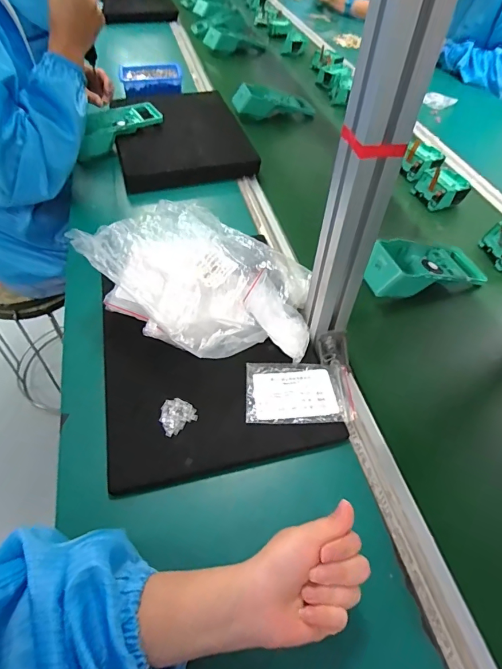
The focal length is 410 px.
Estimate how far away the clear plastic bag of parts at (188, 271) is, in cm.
53.2
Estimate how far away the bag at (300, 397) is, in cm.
46.4
